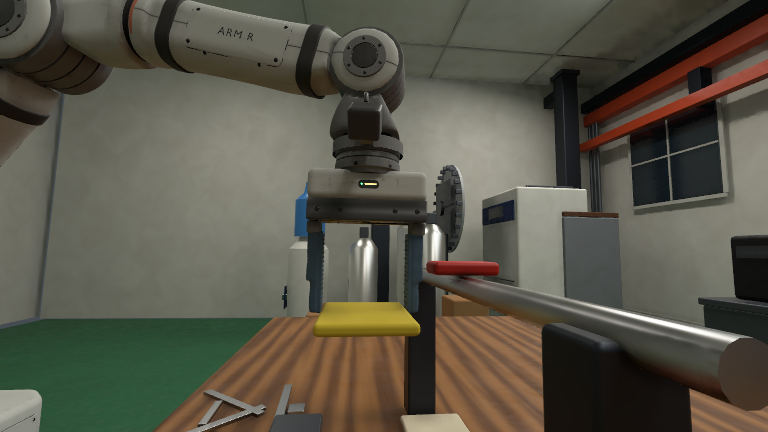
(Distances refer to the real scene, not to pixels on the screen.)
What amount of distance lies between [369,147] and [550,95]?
681.7cm

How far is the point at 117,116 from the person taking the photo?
217.50 inches

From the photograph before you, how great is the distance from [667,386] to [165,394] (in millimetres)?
3182

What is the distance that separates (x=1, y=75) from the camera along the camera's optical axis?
0.367m

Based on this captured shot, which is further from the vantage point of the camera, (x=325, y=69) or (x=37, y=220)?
(x=37, y=220)

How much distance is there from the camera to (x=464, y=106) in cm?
617.7

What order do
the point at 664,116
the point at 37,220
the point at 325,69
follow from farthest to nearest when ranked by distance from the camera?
the point at 37,220 → the point at 664,116 → the point at 325,69

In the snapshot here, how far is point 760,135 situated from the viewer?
3.827 meters

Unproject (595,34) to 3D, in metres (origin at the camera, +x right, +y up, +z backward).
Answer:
(2.939, 2.522, -4.891)

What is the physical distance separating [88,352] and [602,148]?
7.745 metres

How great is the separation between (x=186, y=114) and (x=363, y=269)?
4.139 m

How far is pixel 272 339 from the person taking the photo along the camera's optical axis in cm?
100.4

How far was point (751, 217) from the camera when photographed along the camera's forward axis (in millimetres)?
3891

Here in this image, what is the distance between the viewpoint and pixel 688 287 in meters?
4.581

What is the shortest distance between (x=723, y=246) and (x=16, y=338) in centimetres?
827.5

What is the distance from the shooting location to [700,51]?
4.296m

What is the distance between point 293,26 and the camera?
345 millimetres

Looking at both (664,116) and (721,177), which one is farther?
(664,116)

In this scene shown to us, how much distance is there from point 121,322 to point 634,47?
8387 millimetres

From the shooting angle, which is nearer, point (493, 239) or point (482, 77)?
point (493, 239)

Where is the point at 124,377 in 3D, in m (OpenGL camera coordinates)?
(-2.111, -1.314, -2.863)

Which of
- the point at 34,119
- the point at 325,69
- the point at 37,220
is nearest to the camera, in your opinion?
the point at 325,69

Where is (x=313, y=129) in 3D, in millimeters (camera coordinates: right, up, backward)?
(-1171, 1436, -5844)
